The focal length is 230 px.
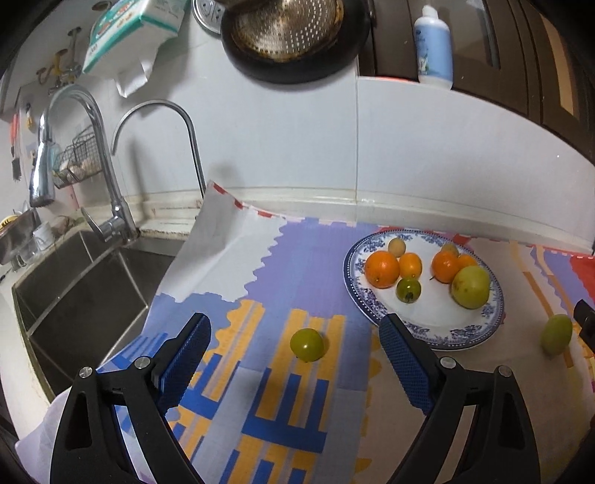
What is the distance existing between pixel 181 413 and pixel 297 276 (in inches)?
7.98

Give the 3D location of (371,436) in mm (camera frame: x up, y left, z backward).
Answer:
(-135, -57, -122)

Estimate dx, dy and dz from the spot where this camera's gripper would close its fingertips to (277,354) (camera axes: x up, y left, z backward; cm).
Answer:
(-5.7, 1.6, -6.2)

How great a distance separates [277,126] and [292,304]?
0.891 feet

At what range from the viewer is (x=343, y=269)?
10.38 inches

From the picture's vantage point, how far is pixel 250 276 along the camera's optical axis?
0.29 metres

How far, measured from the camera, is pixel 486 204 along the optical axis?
0.946ft

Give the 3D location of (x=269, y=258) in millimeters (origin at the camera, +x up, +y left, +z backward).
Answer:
(-7, 36, -319)

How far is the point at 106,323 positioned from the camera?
39.7cm

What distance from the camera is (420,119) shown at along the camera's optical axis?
0.26 meters

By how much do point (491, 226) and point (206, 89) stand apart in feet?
1.83

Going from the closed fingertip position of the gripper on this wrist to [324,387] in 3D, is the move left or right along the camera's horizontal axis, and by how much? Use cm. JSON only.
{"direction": "right", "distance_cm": 2.4}

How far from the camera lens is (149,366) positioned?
0.203ft

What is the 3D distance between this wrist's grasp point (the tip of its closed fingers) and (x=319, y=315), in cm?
10.6

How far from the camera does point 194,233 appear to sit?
0.30 m

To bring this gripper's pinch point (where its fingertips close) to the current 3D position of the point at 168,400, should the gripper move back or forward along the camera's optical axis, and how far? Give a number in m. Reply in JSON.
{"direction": "back", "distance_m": 0.072}

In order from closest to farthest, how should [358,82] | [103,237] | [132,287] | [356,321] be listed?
[356,321]
[358,82]
[103,237]
[132,287]

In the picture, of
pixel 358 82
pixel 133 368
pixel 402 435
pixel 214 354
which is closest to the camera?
pixel 133 368

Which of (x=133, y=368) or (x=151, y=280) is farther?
(x=151, y=280)

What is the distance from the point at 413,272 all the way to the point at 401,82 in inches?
10.55

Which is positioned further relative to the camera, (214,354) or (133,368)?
(214,354)

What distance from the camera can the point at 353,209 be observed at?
35.8cm

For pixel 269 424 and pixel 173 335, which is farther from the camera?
pixel 173 335

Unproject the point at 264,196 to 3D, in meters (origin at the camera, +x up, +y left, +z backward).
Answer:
(0.102, 0.055, -0.399)

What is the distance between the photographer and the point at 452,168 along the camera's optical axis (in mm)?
282

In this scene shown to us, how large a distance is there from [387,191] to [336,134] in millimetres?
121

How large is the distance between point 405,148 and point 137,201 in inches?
24.49
